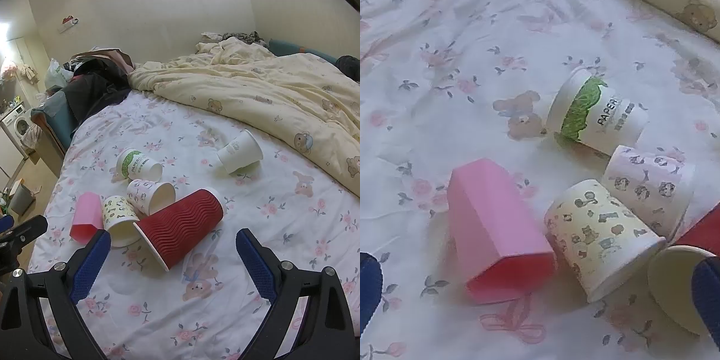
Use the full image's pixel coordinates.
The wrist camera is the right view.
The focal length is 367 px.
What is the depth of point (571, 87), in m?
0.326
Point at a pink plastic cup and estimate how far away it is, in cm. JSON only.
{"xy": [495, 230], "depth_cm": 22.9}
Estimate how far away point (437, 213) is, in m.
0.294
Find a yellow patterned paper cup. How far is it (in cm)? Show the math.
Position in the image: (602, 239)
Edge pixels: (565, 260), (629, 209)
Size in pixels = √((629 - 565)² + (260 - 209)²) = 82 px
Actual size ≈ 5.7 cm
Depth = focal length × actual size / size in pixels = 367 × 5.7 / 82 = 25.5 cm
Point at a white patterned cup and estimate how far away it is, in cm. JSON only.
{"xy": [650, 188], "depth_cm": 27.1}
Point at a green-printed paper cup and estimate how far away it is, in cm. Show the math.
Position in the image: (596, 117)
Edge pixels: (557, 95), (637, 141)
Size in pixels = √((637 - 557)² + (141 - 95)²) = 92 px
Actual size ≈ 8.3 cm
Depth = focal length × actual size / size in pixels = 367 × 8.3 / 92 = 33.1 cm
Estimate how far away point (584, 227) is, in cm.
24.2
